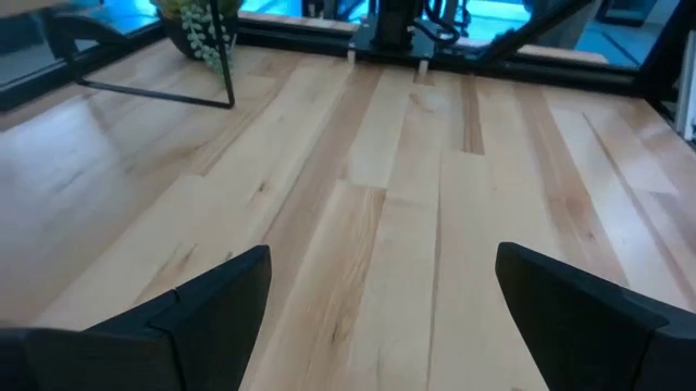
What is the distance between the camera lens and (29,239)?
0.240 meters

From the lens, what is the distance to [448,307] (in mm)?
219

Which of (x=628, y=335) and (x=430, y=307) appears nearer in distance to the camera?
(x=628, y=335)

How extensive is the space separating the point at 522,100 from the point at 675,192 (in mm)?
198

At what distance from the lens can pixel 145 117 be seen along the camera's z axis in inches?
14.61

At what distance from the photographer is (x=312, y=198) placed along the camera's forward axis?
0.952 feet

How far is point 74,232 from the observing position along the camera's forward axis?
247 mm

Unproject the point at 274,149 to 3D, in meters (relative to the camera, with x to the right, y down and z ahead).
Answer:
(-0.075, -0.048, 0.341)

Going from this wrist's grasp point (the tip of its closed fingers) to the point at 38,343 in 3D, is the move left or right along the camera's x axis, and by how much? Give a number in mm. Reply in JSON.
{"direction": "left", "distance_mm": 43}

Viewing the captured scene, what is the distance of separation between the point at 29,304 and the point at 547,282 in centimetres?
26.8

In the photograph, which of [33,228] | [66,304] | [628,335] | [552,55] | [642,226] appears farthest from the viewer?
[552,55]

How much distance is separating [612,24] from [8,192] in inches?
198.12

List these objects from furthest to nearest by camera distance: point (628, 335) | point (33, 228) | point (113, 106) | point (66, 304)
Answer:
point (113, 106), point (33, 228), point (66, 304), point (628, 335)

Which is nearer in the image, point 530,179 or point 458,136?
point 530,179

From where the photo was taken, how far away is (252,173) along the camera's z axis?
0.311 meters

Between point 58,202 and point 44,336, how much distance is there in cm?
30.1

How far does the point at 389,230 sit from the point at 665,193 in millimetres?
268

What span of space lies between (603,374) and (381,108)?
0.378 meters

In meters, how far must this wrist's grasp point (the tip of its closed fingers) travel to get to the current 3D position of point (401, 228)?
0.162

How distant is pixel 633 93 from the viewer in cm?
48.6

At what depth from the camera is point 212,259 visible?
0.777ft

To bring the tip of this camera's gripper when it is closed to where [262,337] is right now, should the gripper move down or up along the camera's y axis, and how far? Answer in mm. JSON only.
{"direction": "down", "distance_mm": 59}

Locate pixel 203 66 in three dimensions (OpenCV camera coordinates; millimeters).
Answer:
(-203, -182, 481)

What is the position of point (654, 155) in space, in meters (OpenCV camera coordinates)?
(0.324, -0.046, 0.372)

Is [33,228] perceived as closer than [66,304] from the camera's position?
No

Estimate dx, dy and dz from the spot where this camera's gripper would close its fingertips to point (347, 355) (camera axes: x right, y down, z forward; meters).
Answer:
(-0.012, 0.068, 0.084)

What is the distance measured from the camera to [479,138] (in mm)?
377
